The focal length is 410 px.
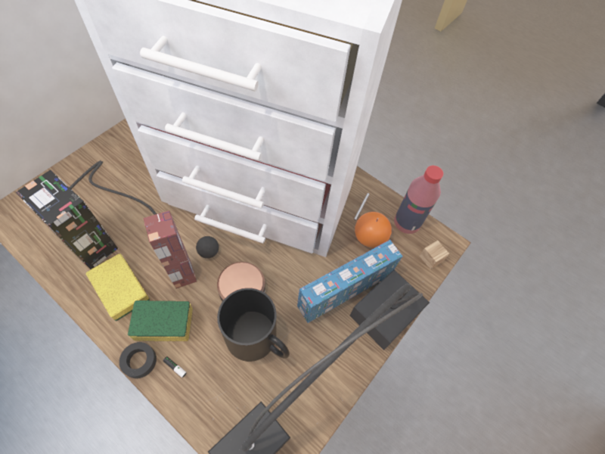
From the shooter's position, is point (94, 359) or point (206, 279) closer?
point (206, 279)

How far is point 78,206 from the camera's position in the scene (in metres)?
0.643

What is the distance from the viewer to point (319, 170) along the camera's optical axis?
0.568 m

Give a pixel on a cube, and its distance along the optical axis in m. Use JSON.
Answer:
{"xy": [434, 254], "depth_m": 0.783}

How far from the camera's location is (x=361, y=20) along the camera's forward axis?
39.5cm

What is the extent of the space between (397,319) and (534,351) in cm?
100.0

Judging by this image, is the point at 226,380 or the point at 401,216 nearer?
the point at 226,380

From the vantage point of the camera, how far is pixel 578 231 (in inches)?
65.80

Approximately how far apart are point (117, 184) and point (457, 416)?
1.197 metres

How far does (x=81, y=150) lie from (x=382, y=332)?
737 mm

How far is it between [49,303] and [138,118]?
3.575 ft

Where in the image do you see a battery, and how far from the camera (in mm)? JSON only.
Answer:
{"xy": [175, 366], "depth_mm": 677}

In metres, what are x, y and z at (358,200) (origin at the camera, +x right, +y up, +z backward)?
(0.120, 0.056, -0.875)

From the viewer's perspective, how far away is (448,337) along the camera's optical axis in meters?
1.422

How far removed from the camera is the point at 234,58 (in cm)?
45.5

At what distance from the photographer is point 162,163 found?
698 mm

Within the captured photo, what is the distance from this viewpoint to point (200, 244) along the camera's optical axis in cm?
75.8

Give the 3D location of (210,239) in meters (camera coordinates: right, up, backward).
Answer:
(-0.171, -0.023, -0.764)
